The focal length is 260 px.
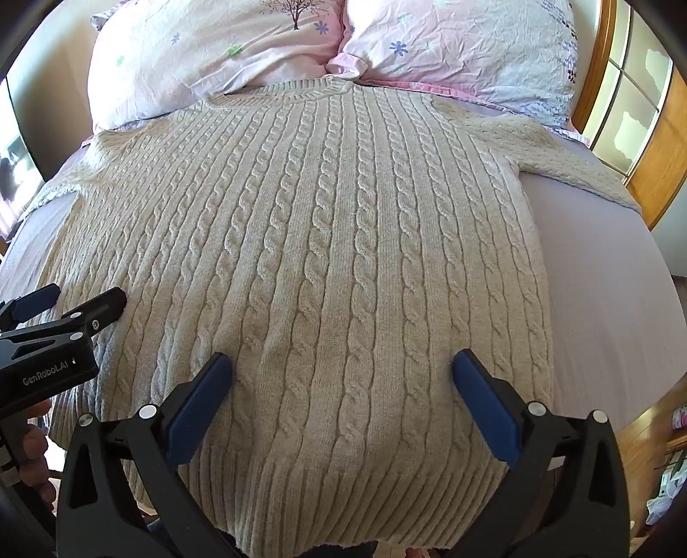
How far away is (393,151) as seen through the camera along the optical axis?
195 millimetres

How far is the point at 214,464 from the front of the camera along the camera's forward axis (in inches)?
3.45

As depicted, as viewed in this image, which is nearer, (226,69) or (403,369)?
(403,369)

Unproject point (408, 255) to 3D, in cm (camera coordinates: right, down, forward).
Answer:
(3.6, -1.4, 14.0)

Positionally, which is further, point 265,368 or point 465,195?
point 465,195

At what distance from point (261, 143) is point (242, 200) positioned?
8.2 cm

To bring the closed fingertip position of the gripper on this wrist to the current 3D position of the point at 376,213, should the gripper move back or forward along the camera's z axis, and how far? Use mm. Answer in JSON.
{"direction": "forward", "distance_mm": 28}

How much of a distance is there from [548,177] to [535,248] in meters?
0.13

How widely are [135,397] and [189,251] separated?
0.309 feet

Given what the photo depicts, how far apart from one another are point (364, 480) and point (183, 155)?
0.967ft

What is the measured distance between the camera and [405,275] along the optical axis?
0.437ft

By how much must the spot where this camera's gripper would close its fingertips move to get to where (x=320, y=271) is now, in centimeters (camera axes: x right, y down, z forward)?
(-1.2, -4.2, 0.6)

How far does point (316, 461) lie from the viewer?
0.09m

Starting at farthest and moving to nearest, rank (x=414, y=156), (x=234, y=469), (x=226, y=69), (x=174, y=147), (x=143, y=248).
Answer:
1. (x=226, y=69)
2. (x=174, y=147)
3. (x=414, y=156)
4. (x=143, y=248)
5. (x=234, y=469)

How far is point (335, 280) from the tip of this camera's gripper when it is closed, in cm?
3.7

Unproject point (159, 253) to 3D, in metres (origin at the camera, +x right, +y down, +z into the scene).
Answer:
(-0.121, -0.019, 0.146)

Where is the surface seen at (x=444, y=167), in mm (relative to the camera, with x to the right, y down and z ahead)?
(80, -89, 185)

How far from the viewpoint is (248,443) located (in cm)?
9.4

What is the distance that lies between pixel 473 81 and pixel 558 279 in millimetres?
312

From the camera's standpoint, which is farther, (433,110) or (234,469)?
(433,110)

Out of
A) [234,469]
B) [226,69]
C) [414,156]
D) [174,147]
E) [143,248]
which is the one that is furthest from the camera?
[226,69]

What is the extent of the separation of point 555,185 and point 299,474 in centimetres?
30.6

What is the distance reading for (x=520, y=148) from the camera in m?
0.22

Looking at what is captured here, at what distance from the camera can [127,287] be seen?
13.3cm

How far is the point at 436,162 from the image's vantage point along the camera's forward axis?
0.616 feet

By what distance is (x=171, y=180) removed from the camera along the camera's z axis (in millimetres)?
189

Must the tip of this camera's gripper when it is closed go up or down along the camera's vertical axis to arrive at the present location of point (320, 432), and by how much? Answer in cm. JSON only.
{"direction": "down", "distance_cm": 2.6}
